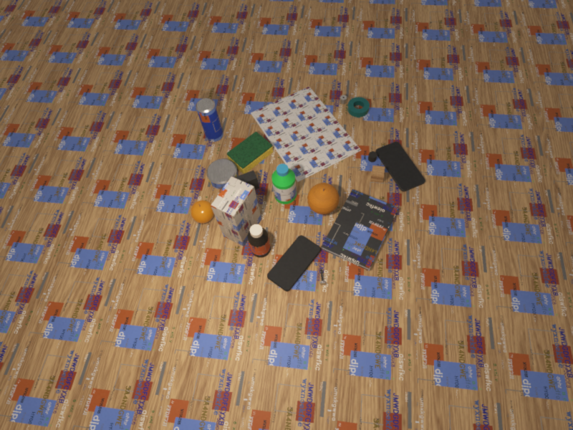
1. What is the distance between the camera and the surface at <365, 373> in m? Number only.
0.96
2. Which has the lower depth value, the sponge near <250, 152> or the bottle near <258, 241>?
bottle
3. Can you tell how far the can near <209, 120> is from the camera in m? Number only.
1.21
